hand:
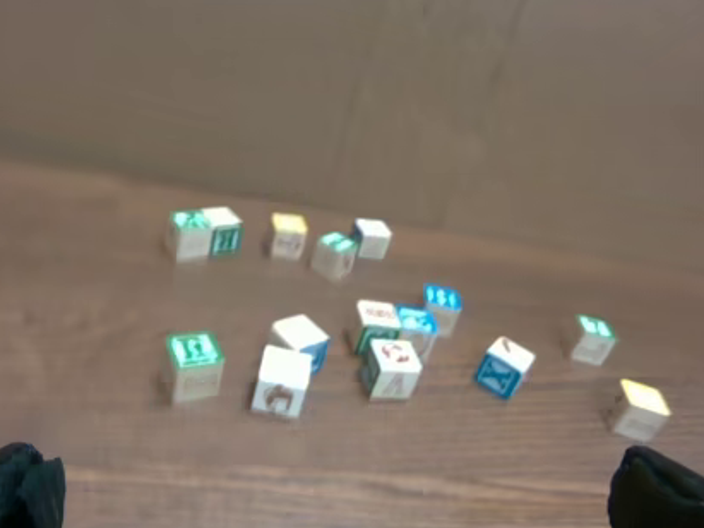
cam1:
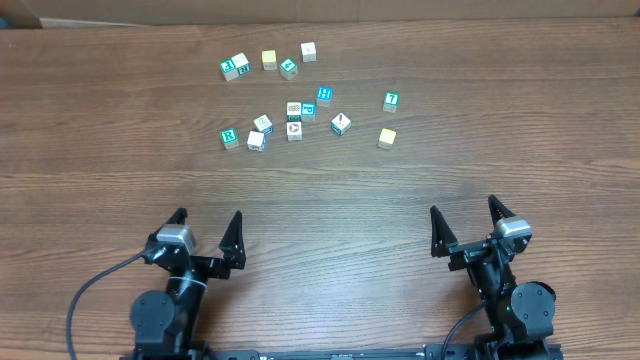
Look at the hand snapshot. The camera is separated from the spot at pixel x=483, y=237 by 28 inches.
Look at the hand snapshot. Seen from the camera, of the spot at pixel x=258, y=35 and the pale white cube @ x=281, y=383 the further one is the spot at pixel x=258, y=35.
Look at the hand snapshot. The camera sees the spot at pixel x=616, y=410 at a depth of 17 inches.
